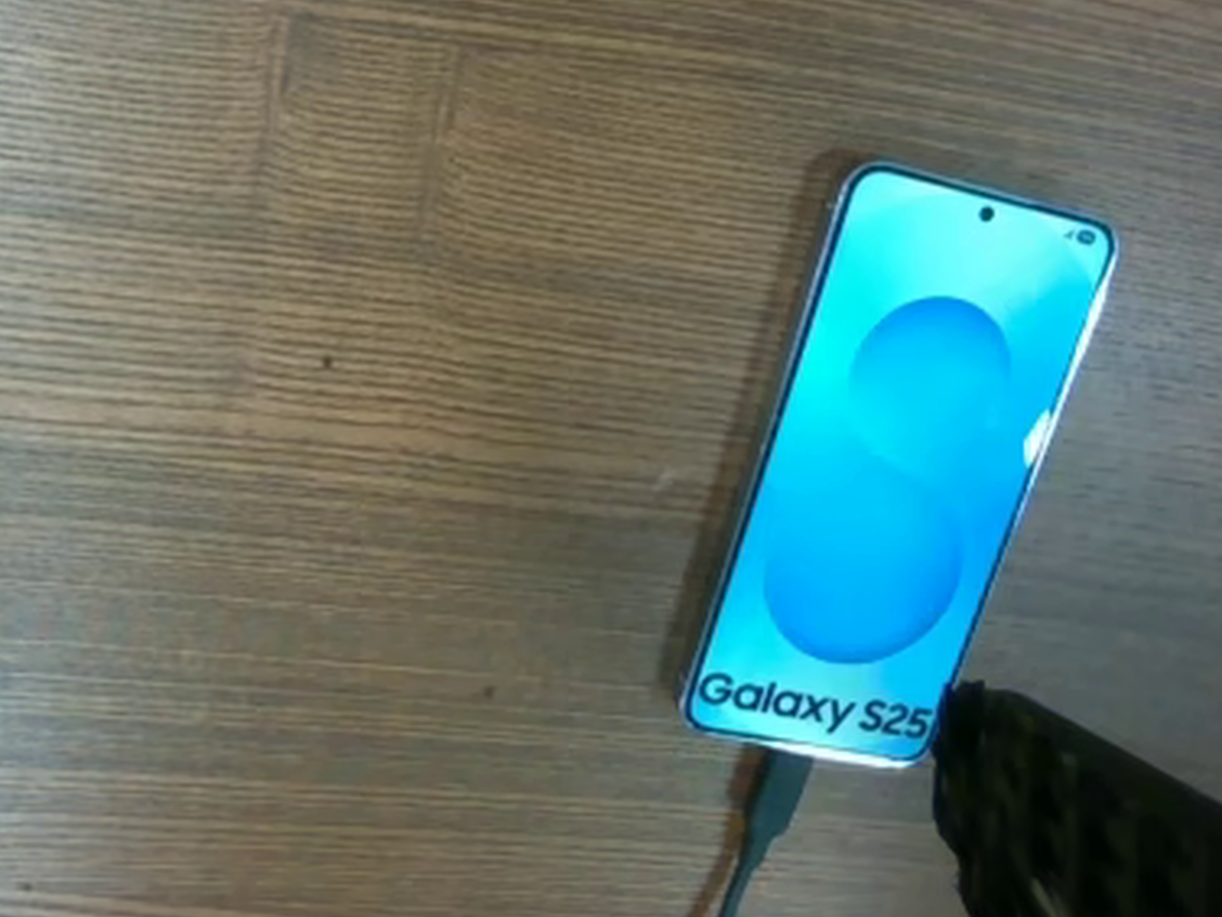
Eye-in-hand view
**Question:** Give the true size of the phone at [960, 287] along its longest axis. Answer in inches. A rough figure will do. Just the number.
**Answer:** 6

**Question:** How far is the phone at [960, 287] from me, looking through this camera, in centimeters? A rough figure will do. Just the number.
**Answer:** 24

